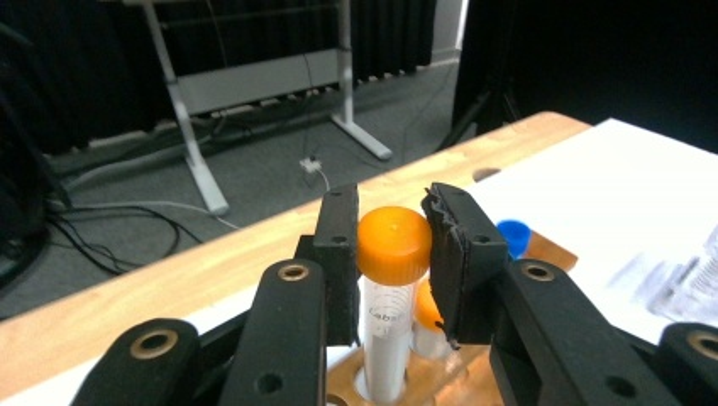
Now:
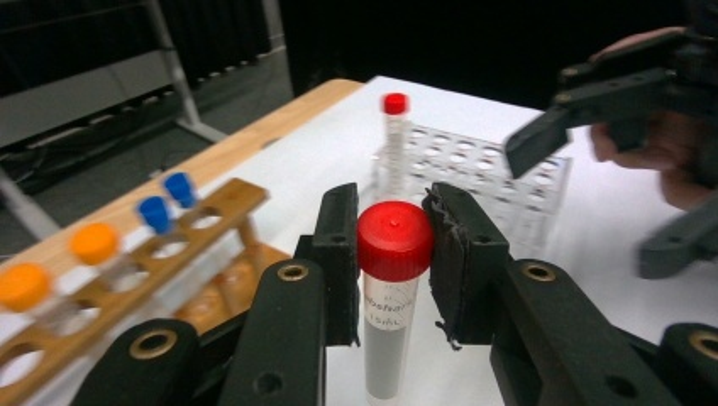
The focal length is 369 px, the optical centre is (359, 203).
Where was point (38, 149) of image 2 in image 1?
[218, 119]
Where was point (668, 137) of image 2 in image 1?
out of view
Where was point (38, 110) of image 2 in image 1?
[230, 87]
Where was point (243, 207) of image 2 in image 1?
hidden
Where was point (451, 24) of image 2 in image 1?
[683, 67]
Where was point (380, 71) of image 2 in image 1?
[560, 106]
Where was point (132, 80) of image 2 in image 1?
[308, 73]
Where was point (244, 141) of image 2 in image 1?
[452, 163]
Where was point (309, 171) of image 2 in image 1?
[544, 221]
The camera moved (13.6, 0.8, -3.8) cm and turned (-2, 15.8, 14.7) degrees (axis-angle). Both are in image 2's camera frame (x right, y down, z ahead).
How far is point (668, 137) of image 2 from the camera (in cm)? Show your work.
Same point in image 1: out of view, so can't triangulate
Depth by eye ≈ 20.4 cm
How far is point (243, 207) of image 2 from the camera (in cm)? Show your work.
Same point in image 1: hidden, so can't triangulate
Depth by eye ≈ 26.1 cm
